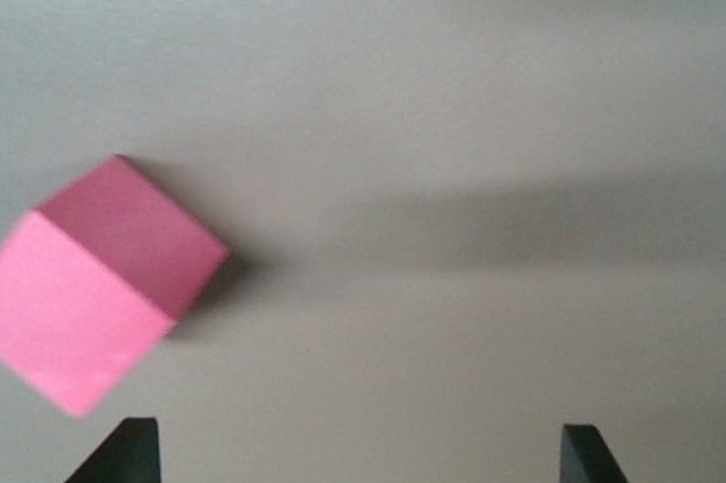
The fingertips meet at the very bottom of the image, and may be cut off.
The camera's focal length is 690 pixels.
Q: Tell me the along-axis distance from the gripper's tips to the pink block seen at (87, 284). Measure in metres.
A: 0.066 m
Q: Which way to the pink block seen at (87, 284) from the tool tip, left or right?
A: Left
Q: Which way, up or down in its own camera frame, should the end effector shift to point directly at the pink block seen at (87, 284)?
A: Up
